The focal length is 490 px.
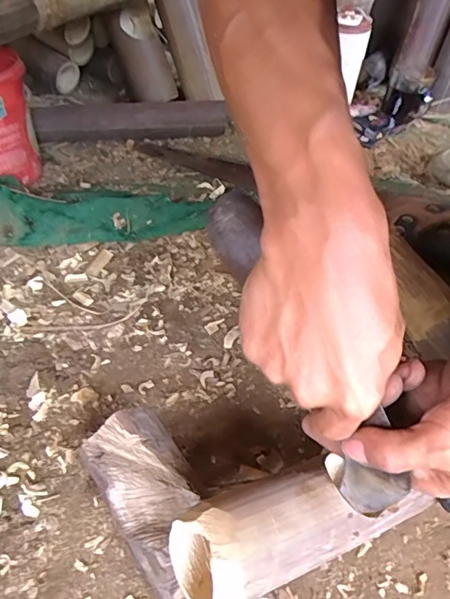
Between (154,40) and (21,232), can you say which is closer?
(21,232)

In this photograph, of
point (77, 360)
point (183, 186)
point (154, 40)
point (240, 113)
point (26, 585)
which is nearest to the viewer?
point (240, 113)

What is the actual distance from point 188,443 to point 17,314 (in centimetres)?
23.4

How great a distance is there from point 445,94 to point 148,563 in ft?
3.123

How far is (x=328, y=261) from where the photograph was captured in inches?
9.28

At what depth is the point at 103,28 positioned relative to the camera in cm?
86.4

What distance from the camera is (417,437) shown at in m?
0.264

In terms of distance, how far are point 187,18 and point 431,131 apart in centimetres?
46.4

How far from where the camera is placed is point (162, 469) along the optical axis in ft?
1.205

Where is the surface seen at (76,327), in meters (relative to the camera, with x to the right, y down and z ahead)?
(-0.161, 0.031, 0.520)

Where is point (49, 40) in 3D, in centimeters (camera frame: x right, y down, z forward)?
(-27.9, -41.1, 76.8)

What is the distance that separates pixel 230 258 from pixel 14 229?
0.402m

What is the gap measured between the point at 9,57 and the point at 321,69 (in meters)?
0.548

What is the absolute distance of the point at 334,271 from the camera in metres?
0.236

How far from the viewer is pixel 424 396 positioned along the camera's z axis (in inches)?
12.00

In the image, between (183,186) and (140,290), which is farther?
(183,186)

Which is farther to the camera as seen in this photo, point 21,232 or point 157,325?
point 21,232

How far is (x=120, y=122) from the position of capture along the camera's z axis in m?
0.763

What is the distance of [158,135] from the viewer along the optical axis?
79.9 cm

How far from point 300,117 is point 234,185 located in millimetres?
476

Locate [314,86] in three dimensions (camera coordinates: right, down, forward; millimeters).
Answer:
(44, -107, 252)

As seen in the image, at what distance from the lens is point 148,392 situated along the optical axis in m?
0.475

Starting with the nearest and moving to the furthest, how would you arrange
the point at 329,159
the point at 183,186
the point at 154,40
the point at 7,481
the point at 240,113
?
the point at 329,159 < the point at 240,113 < the point at 7,481 < the point at 183,186 < the point at 154,40
